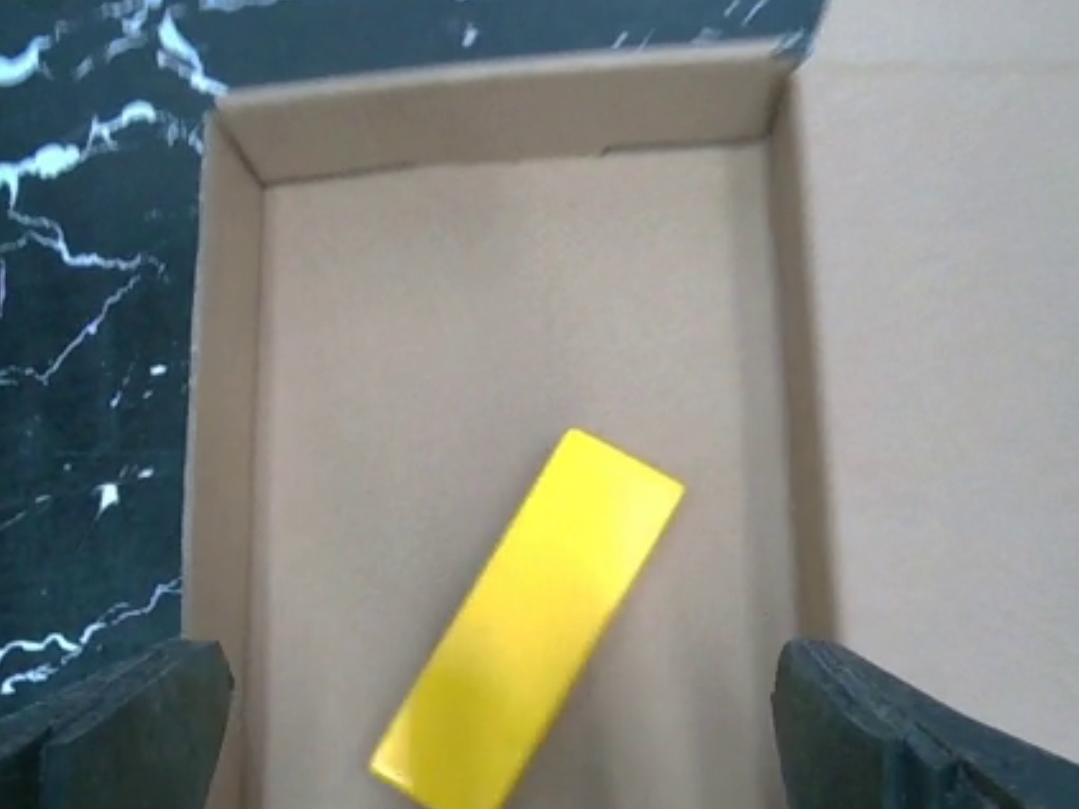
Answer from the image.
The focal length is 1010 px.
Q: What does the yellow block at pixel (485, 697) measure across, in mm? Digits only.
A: 29
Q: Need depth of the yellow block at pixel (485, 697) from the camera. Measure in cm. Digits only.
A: 21.3
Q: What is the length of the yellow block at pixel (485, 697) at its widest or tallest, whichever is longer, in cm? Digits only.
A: 8.6
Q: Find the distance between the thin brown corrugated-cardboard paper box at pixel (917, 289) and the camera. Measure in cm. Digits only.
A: 20.9
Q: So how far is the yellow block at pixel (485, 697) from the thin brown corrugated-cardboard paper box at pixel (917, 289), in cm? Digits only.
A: 12.5
